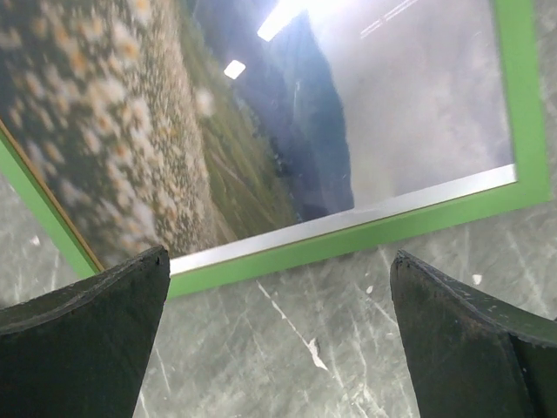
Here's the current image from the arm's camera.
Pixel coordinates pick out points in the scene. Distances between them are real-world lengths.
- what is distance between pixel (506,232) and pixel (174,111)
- Around 33.7 cm.
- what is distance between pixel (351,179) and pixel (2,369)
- About 26.9 cm, straight-line.
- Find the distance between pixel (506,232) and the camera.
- That's 36.9 cm.
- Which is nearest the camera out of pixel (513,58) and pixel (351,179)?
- Pixel (513,58) is nearer.
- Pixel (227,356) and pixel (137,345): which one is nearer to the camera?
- Pixel (137,345) sits closer.
